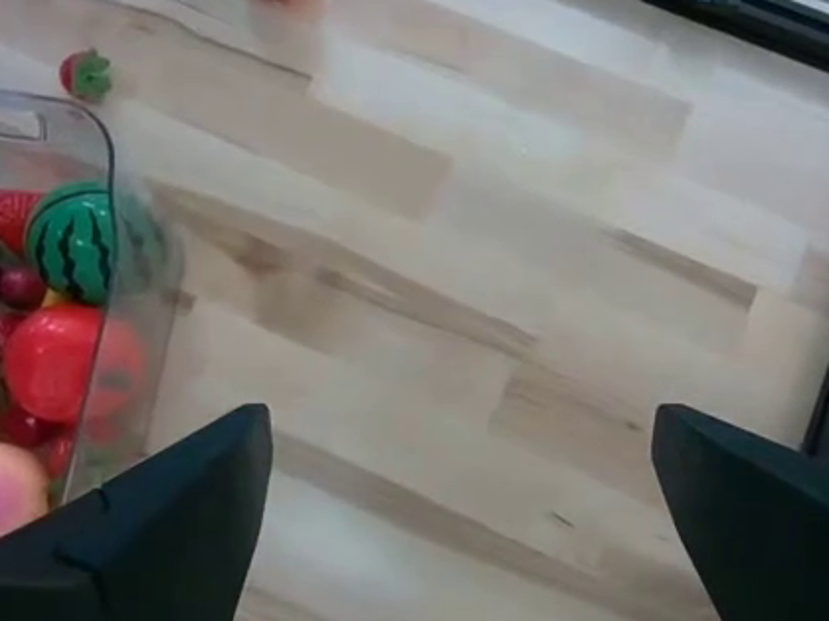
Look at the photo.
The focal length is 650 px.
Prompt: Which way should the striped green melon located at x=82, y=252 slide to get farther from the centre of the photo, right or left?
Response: Left.

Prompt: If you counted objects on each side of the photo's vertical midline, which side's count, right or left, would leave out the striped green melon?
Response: Right.

